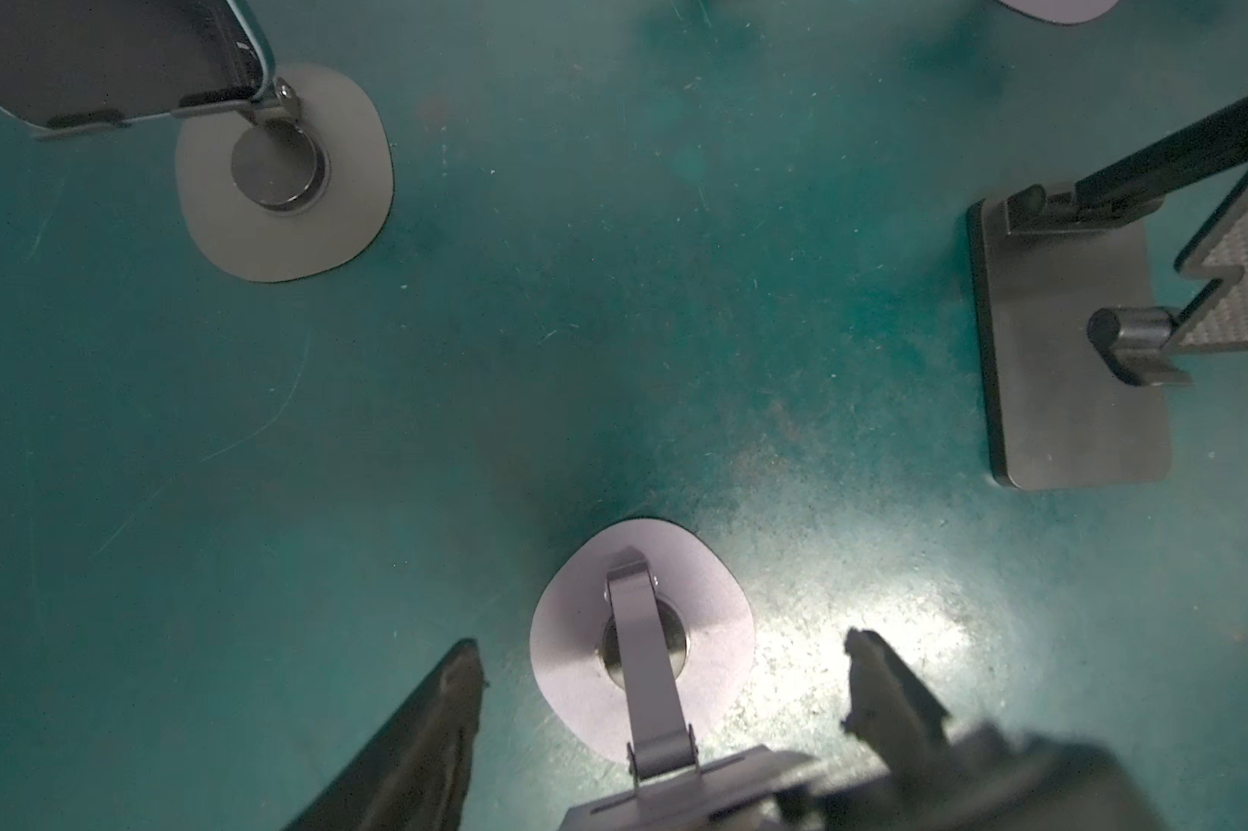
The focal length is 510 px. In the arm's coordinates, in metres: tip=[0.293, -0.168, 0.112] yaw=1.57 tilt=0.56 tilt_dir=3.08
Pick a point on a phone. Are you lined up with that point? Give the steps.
Phone: pixel (87, 37)
Going straight down, the gripper lands at: (640, 553)
Gap right in the image: about -0.143 m
Gap up in the image: about 0.138 m
Image right, in the arm's axes = (cos(yaw), sin(yaw)) = (cos(1.57), sin(1.57)) = (0.001, 1.000)
Image up, in the arm's axes = (-sin(yaw), cos(yaw)) = (-1.000, 0.001)
Move = gap right * image right + gap up * image up = -0.143 * (0.001, 1.000) + 0.138 * (-1.000, 0.001) = (-0.138, -0.143) m
Target = tip + move = (0.293, -0.168) + (-0.138, -0.143) = (0.155, -0.311) m
Length of the move = sqrt((-0.138)^2 + (-0.143)^2) = 0.199 m
Lined up (within 0.02 m)? 0.199 >= 0.02, so no
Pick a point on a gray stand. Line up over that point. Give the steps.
Gray stand: pixel (1076, 427)
Going straight down, the gripper lands at: (640, 553)
Gap right in the image: about 0.176 m
Gap up in the image: about 0.046 m
Image right, in the arm's axes = (cos(yaw), sin(yaw)) = (cos(1.57), sin(1.57)) = (0.001, 1.000)
Image up, in the arm's axes = (-sin(yaw), cos(yaw)) = (-1.000, 0.001)
Move = gap right * image right + gap up * image up = 0.176 * (0.001, 1.000) + 0.046 * (-1.000, 0.001) = (-0.046, 0.176) m
Target = tip + move = (0.293, -0.168) + (-0.046, 0.176) = (0.247, 0.008) m
Length of the move = sqrt((-0.046)^2 + 0.176^2) = 0.182 m
Lined up before the move (within 0.02 m)? 0.182 >= 0.02, so no
